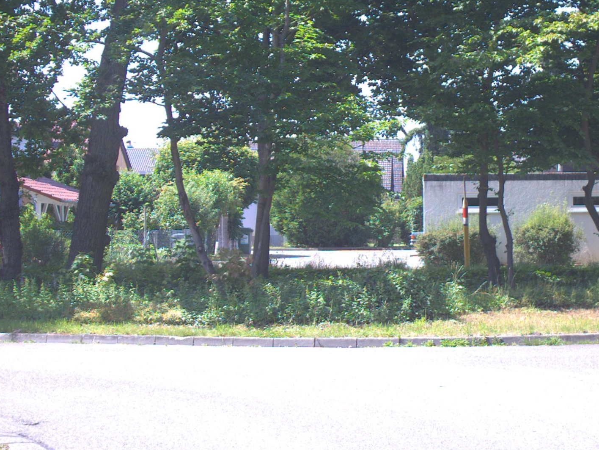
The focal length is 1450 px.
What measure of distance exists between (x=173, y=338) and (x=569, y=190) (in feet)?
70.3

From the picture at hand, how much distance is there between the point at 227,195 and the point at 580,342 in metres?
31.9

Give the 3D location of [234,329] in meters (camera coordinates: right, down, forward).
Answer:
(-0.80, 1.29, 18.02)

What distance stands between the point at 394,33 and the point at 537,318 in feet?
31.9

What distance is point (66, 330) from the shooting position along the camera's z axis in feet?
61.5

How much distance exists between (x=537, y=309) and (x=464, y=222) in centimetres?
1767

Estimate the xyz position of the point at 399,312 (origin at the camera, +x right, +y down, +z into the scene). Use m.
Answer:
(1.29, 1.11, 18.66)

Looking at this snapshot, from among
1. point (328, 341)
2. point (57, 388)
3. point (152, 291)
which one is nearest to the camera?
point (57, 388)

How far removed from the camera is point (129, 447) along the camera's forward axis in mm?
9356

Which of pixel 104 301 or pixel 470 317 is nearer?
pixel 470 317

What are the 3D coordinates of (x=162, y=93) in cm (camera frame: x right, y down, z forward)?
(-179, -169, 1890)

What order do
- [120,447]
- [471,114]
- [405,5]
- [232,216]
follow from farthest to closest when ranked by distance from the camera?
[232,216], [405,5], [471,114], [120,447]

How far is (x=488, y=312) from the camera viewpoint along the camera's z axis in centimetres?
1936

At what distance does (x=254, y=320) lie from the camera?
61.8 ft

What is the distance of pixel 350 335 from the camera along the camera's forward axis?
17.6m

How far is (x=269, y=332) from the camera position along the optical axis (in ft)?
58.7

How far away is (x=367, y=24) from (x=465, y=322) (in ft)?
30.7

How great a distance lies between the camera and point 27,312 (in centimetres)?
2038

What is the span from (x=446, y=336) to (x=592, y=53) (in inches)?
365

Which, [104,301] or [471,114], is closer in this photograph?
[104,301]

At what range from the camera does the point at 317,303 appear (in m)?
18.9

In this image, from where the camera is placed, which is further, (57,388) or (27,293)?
(27,293)

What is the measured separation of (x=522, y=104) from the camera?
22.4 m
